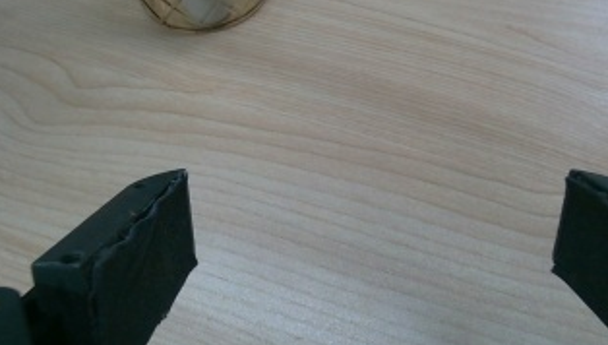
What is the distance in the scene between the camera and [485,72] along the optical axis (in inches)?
7.57

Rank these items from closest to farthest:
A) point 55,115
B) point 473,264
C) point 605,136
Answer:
point 473,264
point 605,136
point 55,115

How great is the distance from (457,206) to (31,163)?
17.6cm

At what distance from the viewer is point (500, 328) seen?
5.16 inches

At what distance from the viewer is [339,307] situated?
140 mm

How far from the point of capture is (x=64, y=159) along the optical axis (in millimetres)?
184

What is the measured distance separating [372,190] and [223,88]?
88 millimetres

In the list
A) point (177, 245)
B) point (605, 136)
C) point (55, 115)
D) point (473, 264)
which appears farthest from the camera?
point (55, 115)

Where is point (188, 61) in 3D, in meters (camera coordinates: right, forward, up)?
(-0.057, 0.213, 0.056)

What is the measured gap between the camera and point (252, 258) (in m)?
0.15

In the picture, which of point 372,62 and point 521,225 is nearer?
point 521,225

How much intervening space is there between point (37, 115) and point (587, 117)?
24.7cm

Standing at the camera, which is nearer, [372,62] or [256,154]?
[256,154]

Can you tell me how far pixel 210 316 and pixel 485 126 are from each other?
13.2 cm

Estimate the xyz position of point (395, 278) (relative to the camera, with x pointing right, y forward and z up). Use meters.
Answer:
(0.032, 0.143, -0.036)

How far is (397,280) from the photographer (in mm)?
143

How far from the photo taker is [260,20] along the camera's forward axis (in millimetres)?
227

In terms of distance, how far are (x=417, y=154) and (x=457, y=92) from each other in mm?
41

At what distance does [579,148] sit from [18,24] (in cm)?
29.1

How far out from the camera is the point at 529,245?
0.14 metres

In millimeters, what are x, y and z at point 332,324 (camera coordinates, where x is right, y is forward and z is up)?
(9, 137, -49)

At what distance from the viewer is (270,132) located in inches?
7.21

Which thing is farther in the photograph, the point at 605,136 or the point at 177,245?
the point at 605,136
